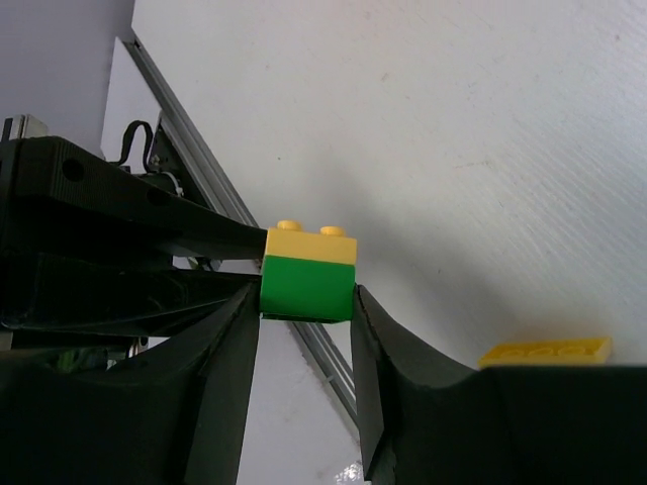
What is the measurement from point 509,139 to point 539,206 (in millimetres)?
43

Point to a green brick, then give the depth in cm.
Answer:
(307, 289), 13.3 cm

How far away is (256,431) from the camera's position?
49.2 cm

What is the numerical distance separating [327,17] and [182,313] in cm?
26.3

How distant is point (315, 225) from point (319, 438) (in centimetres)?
21.6

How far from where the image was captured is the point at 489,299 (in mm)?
255

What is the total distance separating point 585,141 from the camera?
20.5 centimetres

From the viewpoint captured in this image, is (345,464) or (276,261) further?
(345,464)

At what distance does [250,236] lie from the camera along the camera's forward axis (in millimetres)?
181

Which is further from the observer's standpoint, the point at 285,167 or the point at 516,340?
the point at 285,167

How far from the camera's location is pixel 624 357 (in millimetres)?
206

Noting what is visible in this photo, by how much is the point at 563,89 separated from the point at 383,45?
0.421 feet

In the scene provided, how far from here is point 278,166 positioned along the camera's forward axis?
389mm

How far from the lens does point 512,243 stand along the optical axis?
0.240 m

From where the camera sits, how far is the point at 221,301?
17.0 cm

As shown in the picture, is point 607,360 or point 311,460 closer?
point 607,360

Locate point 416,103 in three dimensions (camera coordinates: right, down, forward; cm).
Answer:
(6.3, -10.0, 27.1)

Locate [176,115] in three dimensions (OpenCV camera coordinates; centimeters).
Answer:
(-19.8, -17.8, 52.8)
